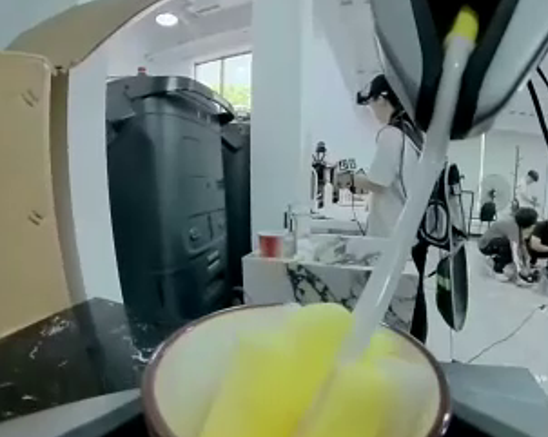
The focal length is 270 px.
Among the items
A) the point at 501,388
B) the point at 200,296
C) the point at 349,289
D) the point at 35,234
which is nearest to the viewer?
the point at 501,388

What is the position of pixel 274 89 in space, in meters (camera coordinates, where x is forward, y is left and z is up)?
(1.164, -0.001, 0.565)

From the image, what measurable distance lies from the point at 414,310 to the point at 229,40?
14.317 ft

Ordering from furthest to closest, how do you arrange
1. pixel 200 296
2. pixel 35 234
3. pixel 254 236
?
pixel 254 236
pixel 200 296
pixel 35 234

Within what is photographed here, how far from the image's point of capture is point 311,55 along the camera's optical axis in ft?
3.991

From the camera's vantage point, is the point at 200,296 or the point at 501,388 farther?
the point at 200,296

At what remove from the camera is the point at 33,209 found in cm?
24.0

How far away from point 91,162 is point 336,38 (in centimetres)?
320.6

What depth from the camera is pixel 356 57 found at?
3.550m

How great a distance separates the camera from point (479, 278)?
2751 mm

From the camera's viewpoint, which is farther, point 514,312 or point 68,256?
point 514,312

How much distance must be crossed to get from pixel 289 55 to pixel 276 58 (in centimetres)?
5.8

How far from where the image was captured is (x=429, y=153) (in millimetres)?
89

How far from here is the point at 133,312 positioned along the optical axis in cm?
28.7

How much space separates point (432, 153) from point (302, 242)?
35.30 inches

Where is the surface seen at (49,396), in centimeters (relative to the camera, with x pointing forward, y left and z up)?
(14.3, 16.7, -12.4)

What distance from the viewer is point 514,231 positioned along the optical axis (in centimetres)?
263.8

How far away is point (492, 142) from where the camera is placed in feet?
13.148

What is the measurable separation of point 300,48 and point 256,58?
20.1cm

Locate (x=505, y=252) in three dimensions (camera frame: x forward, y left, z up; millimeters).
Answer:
(2690, -2802, -338)

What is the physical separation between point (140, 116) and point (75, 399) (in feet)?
2.473

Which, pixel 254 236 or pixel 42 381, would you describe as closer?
pixel 42 381

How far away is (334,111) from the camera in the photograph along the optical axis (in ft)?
13.309
